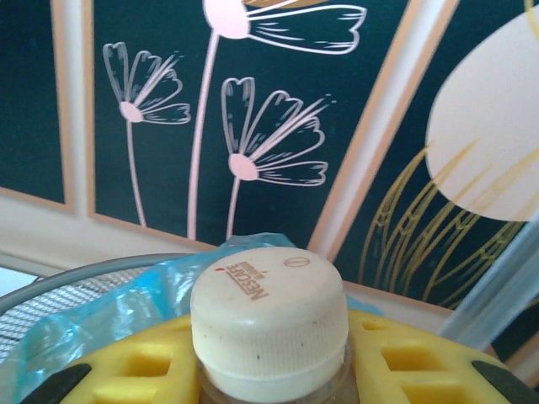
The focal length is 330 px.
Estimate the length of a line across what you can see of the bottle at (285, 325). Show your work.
Actual span ≈ 3.4 cm
Edges: (191, 325), (347, 325)
Span in the image = 347 - 191 = 156 px
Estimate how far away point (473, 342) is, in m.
0.485
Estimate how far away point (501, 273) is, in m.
0.447
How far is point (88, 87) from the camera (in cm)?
38.6
